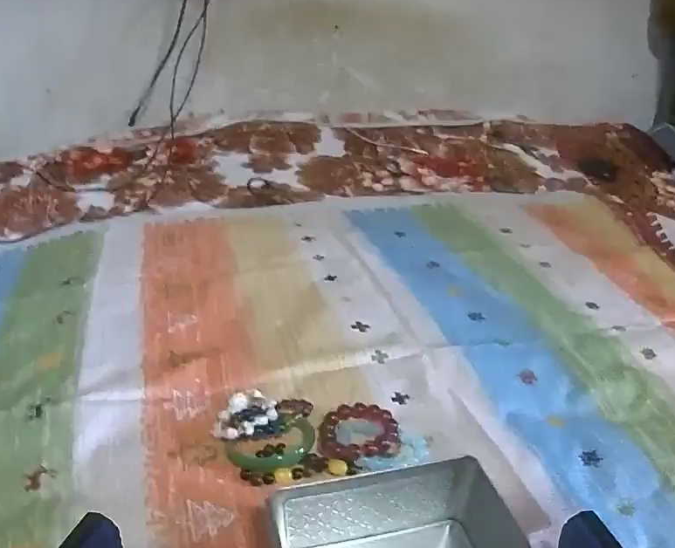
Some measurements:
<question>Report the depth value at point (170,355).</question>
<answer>52.1 cm</answer>
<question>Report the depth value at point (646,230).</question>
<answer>90.5 cm</answer>
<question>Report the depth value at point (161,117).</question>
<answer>107.0 cm</answer>
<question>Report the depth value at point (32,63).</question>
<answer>93.7 cm</answer>
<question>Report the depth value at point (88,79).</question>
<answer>98.9 cm</answer>
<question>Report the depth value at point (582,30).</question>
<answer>116.7 cm</answer>
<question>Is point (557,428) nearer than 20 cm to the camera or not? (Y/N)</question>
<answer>N</answer>
